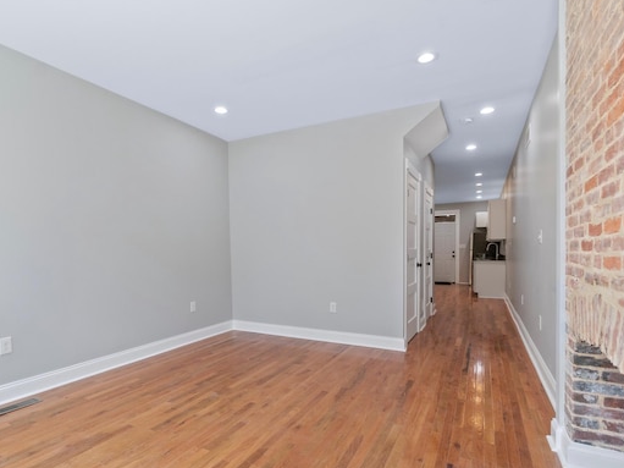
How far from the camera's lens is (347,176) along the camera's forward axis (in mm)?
4038

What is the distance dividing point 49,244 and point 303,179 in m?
2.70

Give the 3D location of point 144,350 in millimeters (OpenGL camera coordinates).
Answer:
(-1714, -1187, -3362)

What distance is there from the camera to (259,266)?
4.53 meters

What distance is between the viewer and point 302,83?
10.3 feet

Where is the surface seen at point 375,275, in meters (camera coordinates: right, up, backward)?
(0.70, -0.47, -3.90)

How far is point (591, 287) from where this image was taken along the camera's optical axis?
5.10ft

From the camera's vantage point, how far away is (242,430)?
81.3 inches

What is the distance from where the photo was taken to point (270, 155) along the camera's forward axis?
445 centimetres

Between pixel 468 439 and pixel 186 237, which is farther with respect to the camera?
pixel 186 237

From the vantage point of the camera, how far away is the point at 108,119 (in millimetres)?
3100

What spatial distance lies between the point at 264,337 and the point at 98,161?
2661mm

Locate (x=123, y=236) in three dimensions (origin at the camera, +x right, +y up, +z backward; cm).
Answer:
(-183, -2, -321)

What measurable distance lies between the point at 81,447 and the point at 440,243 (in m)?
10.3

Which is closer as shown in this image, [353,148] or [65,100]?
[65,100]

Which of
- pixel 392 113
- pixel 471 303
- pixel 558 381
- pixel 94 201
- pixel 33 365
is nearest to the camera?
pixel 558 381

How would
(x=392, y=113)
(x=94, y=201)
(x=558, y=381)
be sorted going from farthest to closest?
(x=392, y=113) → (x=94, y=201) → (x=558, y=381)

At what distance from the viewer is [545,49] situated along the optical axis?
2715mm

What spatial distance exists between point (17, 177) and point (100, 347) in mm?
1575

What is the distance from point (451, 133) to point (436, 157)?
115 centimetres

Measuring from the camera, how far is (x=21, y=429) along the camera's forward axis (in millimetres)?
1994

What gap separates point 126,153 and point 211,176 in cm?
125

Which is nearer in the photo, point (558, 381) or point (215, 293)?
point (558, 381)
